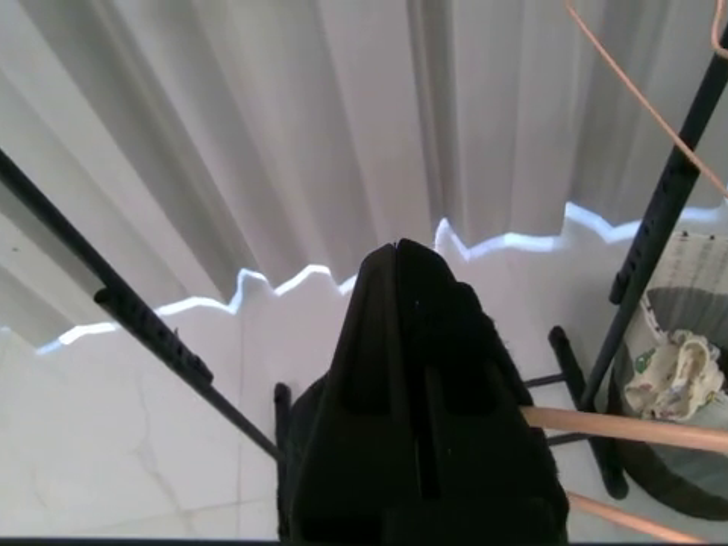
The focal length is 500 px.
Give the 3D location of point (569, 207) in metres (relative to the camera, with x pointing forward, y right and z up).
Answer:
(1.385, 0.575, 0.184)

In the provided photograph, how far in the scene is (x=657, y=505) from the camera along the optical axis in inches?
39.88

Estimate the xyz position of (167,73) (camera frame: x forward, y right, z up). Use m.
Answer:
(0.869, -0.352, 0.357)

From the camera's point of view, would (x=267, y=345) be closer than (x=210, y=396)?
No

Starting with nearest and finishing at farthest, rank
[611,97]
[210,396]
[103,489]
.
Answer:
[210,396] → [611,97] → [103,489]

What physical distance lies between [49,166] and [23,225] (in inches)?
8.91

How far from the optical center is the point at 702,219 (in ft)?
4.413

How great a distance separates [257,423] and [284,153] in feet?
2.245

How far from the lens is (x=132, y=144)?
98.2 cm

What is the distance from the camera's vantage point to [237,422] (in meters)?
0.930

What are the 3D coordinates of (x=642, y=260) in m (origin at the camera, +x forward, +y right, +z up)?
(0.708, 0.399, 0.018)

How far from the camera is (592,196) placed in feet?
4.150

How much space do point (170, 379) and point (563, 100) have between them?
3.941 feet

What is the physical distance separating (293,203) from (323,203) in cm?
7.4

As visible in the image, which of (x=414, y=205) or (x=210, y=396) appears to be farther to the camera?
(x=414, y=205)

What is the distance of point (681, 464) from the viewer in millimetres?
855

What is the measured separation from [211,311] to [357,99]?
81.0 cm

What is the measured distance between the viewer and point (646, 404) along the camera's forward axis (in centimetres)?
75.3

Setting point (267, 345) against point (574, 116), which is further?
point (267, 345)

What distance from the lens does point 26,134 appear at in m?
0.922

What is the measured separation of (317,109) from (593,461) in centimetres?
95.5

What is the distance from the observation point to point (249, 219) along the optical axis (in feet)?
4.019

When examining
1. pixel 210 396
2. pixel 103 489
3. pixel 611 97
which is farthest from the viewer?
pixel 103 489
